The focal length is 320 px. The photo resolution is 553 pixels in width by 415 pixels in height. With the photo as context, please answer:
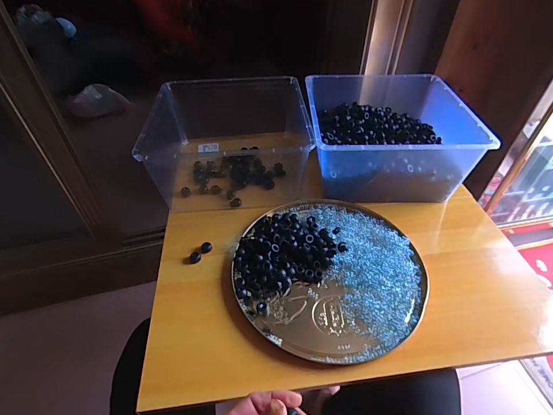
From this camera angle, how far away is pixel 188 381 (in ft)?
1.338

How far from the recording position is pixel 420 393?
0.450m

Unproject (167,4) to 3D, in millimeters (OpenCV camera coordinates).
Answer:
(-654, -1224, 1935)

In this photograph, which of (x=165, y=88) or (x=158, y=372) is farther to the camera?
(x=165, y=88)

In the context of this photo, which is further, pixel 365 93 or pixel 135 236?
pixel 135 236

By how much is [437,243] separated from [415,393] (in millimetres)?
350

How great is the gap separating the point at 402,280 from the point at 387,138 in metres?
0.321

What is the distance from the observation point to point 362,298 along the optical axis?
0.472 m

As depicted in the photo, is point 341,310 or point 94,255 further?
point 94,255

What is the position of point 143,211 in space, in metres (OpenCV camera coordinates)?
(-0.538, 0.015, 1.295)

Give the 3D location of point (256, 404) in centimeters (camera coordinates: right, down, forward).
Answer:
(-1.9, 18.4, 30.0)

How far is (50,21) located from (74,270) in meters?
1.325

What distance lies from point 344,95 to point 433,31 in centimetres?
22.1

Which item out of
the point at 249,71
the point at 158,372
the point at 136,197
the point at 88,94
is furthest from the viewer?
the point at 249,71

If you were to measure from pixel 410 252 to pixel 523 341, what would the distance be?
0.185 meters

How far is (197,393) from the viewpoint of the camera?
1.311ft

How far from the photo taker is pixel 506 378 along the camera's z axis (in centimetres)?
85.6

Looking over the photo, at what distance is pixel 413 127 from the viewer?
0.700m

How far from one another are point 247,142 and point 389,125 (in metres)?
0.321

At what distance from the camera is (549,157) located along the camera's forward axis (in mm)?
871

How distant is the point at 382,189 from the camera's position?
1.952ft

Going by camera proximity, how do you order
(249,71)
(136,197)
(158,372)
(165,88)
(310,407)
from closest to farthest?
(158,372), (165,88), (310,407), (136,197), (249,71)

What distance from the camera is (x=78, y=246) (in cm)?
132.6
